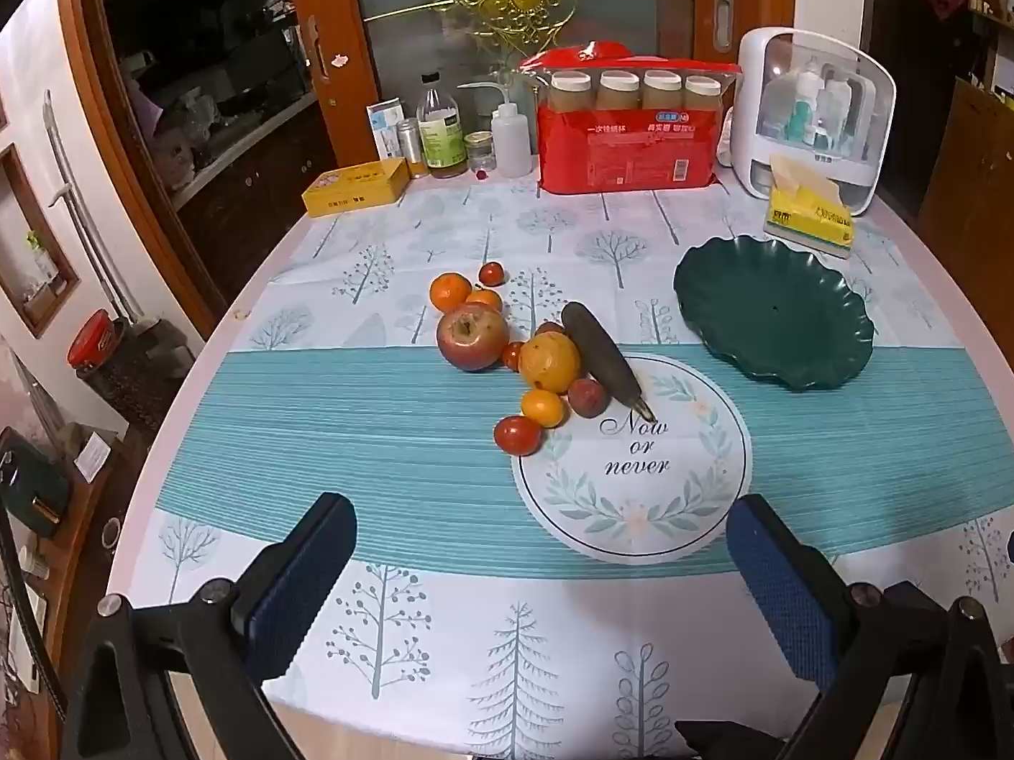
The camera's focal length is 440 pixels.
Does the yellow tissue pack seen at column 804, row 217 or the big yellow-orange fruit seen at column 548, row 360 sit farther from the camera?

the yellow tissue pack

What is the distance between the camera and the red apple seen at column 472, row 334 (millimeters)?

approx. 396 mm

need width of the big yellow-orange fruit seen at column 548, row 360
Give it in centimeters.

approx. 5.4 cm

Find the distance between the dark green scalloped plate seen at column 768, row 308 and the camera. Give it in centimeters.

approx. 44.9 cm

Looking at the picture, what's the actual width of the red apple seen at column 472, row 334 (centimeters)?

approx. 6.5 cm

